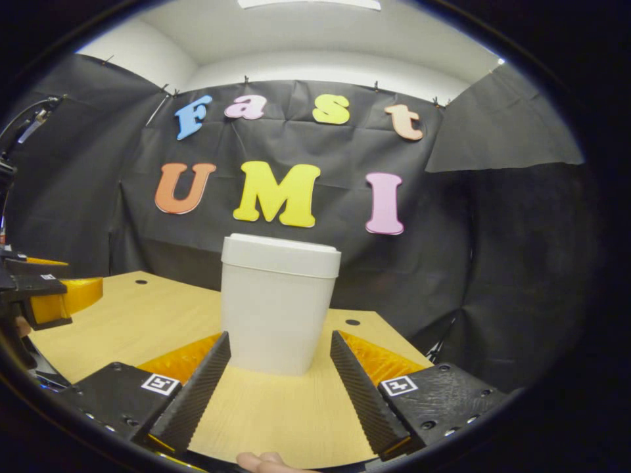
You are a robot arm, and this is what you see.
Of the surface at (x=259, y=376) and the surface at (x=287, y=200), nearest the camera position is the surface at (x=259, y=376).
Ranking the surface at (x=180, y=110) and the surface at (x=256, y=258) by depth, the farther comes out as the surface at (x=180, y=110).
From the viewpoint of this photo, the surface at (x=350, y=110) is 36.4 inches away.
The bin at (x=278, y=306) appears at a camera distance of 12.4 inches.
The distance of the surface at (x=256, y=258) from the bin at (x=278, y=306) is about 3.7 inches.
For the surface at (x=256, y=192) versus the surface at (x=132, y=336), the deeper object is the surface at (x=256, y=192).
